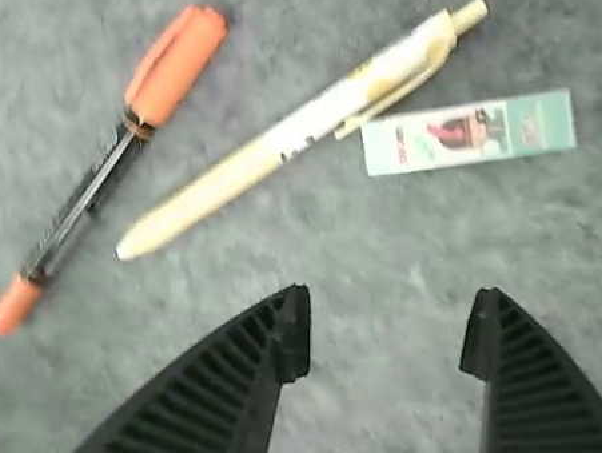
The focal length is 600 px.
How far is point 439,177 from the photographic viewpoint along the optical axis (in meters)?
0.187

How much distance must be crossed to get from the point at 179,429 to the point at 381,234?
114 mm

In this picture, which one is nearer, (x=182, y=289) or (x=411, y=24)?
(x=411, y=24)

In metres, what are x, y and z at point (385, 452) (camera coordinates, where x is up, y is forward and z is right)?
(-0.075, 0.202, 0.028)

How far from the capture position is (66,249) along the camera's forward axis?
0.227 m

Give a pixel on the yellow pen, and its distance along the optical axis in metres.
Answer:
(292, 132), 0.190 metres

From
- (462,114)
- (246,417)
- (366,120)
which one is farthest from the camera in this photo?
(366,120)

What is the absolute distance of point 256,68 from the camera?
0.201m

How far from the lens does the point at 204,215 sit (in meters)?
0.206

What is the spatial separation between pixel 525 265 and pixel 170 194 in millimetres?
122

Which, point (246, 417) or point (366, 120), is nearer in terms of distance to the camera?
point (246, 417)

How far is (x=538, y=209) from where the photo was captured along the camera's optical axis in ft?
0.587

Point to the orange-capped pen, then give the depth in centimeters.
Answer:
(102,194), 21.6 centimeters

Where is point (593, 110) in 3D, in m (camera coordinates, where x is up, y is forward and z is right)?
(0.035, 0.172, 0.087)

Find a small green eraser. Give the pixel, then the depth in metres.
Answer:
(467, 130), 0.168 metres

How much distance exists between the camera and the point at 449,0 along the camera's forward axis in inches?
7.11

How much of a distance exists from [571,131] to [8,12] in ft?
0.647

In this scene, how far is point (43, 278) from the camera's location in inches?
8.91

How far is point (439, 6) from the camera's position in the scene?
182mm
